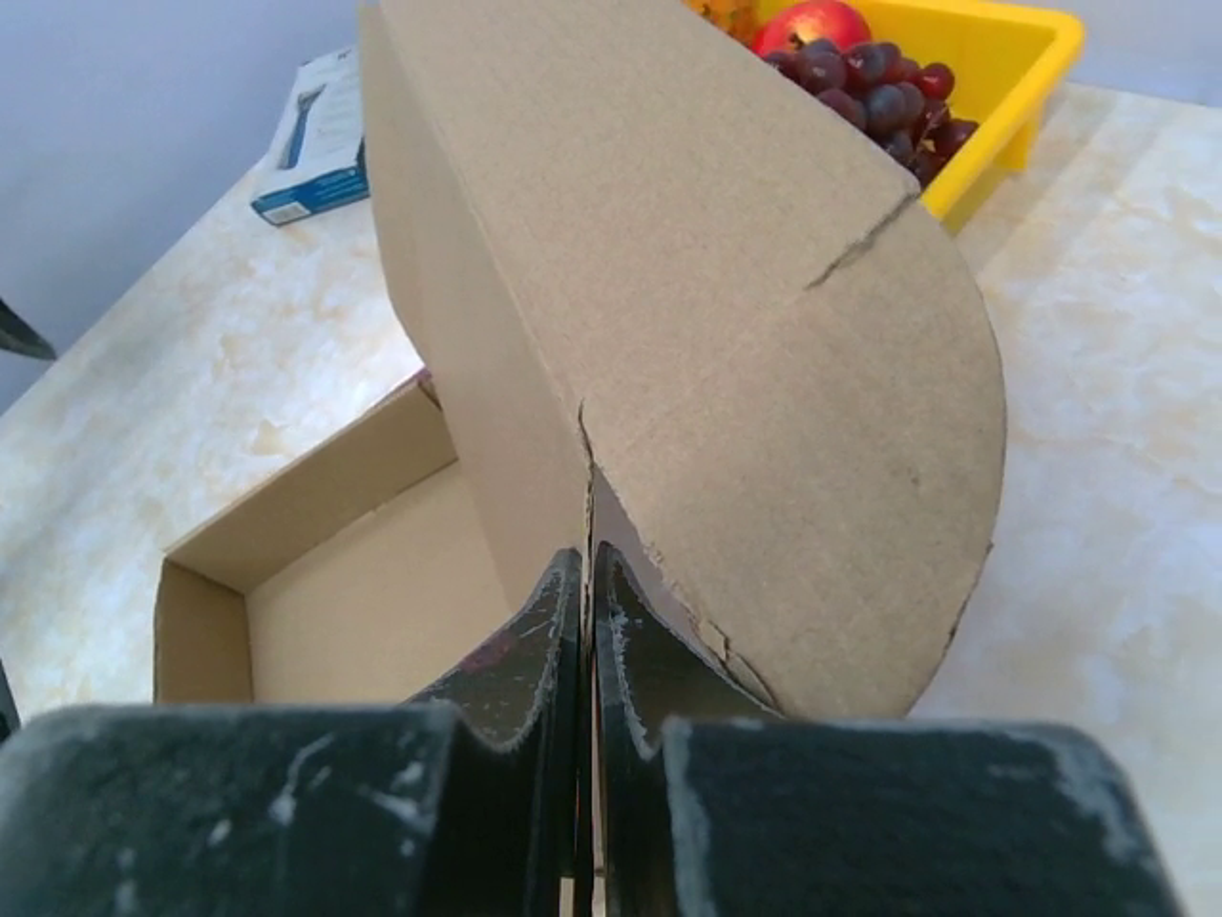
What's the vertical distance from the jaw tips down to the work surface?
The drop is 205 millimetres.
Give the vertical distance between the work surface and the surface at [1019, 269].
It's 0 millimetres up.
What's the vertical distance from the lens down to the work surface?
It's 334 millimetres up.
